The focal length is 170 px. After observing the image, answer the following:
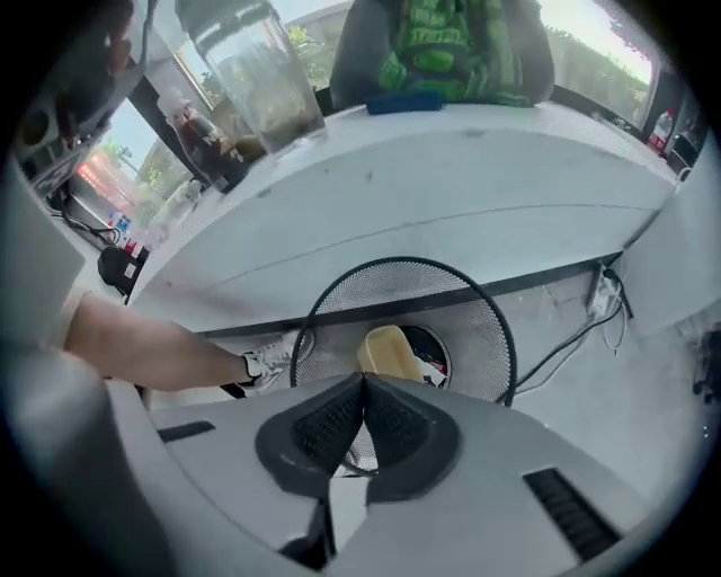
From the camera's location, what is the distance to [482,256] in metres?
0.240

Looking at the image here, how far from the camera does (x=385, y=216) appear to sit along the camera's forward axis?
17.5 centimetres

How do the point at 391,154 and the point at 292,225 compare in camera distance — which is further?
the point at 292,225

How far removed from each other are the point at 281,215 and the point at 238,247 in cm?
8.7

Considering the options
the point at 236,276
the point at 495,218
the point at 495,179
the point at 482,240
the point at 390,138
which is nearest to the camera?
the point at 390,138

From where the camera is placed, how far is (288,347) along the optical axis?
43.0 centimetres

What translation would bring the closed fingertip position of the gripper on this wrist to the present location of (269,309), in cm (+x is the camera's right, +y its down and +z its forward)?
(-21.1, -0.3, 26.5)

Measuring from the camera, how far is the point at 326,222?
177 millimetres

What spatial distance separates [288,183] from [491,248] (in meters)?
0.284

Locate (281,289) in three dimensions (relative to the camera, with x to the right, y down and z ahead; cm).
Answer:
(-14.7, 0.1, 29.1)

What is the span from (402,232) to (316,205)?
0.104m

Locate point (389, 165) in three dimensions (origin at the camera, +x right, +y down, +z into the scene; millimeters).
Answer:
(23, -106, 127)

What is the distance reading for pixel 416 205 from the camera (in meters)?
0.164

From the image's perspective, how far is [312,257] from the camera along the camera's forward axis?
0.225 m

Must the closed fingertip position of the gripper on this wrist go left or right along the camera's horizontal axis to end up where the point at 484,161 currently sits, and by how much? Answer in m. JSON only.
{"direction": "right", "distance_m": 0.121}

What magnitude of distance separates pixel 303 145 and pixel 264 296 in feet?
0.897

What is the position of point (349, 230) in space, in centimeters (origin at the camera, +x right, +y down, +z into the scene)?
(-1.4, -6.7, 19.0)

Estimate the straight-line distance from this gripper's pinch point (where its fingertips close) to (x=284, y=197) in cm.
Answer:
16.2

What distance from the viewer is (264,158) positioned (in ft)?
0.679

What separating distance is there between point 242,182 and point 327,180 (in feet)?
0.485

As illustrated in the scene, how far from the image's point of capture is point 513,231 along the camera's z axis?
0.190 m

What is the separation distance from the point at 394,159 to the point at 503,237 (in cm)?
19.7

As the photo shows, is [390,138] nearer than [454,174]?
Yes

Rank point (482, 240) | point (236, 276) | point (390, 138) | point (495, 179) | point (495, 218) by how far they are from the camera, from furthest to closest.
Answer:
1. point (236, 276)
2. point (482, 240)
3. point (495, 218)
4. point (495, 179)
5. point (390, 138)

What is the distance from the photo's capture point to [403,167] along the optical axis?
128 mm

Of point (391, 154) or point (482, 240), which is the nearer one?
point (391, 154)
